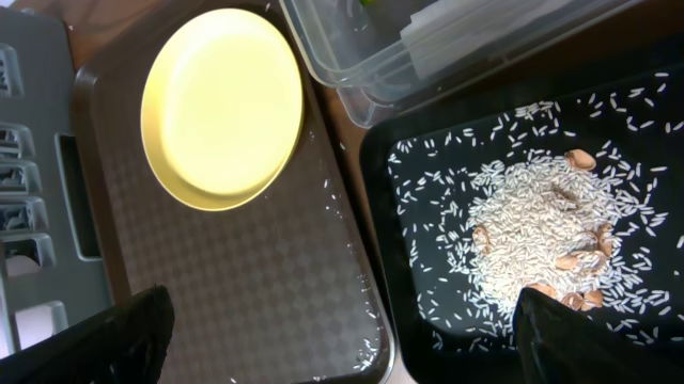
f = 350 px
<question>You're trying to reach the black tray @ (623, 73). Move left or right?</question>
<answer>right</answer>
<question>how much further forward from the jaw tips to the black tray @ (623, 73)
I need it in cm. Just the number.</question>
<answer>15.5</answer>
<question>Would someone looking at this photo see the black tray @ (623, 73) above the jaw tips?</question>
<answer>yes</answer>
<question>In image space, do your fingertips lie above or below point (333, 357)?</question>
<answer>above</answer>
